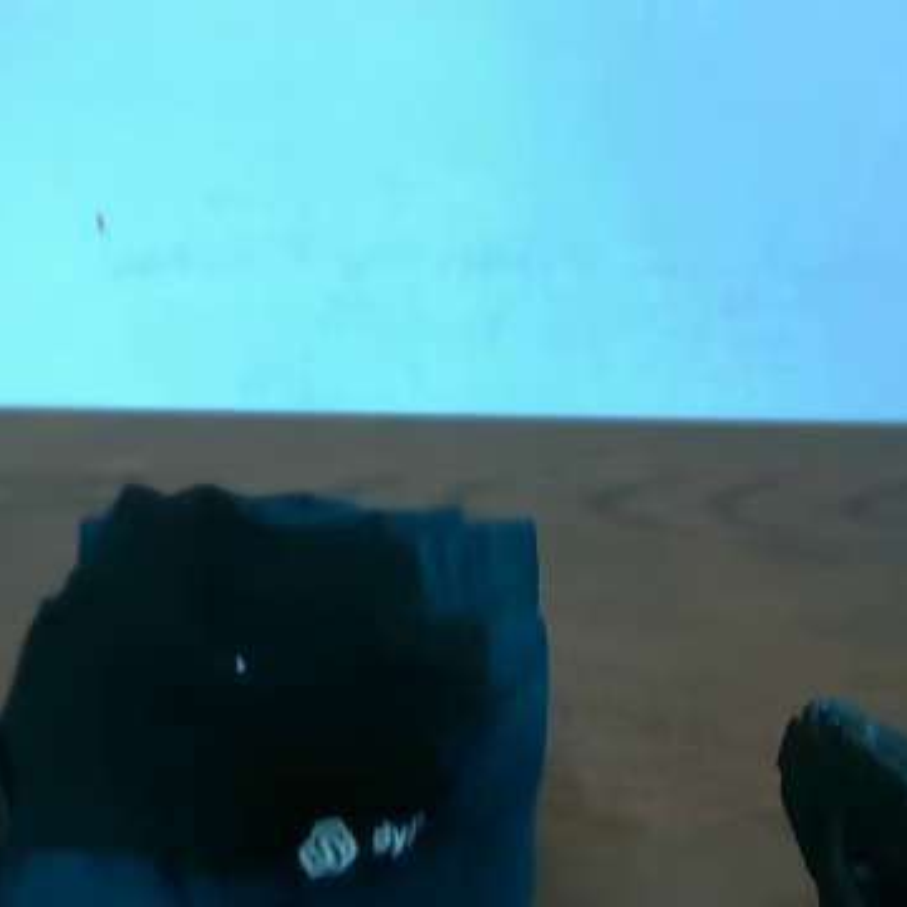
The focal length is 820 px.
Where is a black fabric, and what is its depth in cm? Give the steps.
Location: (185, 757)
Endpoints: (21, 655), (480, 714)
Size in the image = √((480 − 21)² + (714 − 655)²) = 463 px
Physical size ≈ 21.7 cm
Distance from the camera = focal length × physical size ÷ size in the image = 820 × 21.7 ÷ 463 = 38.4 cm
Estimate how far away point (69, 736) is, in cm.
35.2
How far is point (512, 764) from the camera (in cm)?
39.1
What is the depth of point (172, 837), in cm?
34.1
